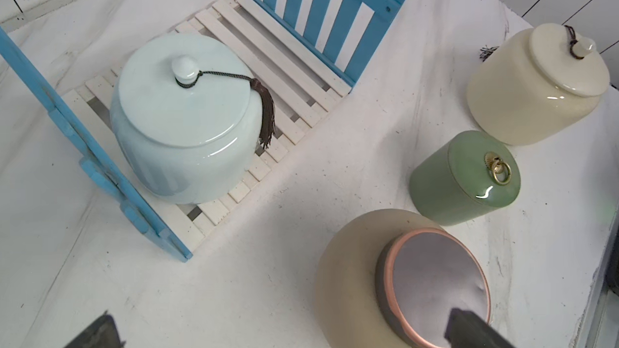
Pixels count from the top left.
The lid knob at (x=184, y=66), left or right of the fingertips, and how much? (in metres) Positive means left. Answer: +0.066
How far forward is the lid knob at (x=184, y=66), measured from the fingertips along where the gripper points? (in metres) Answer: 0.170
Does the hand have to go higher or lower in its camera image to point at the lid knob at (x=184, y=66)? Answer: up
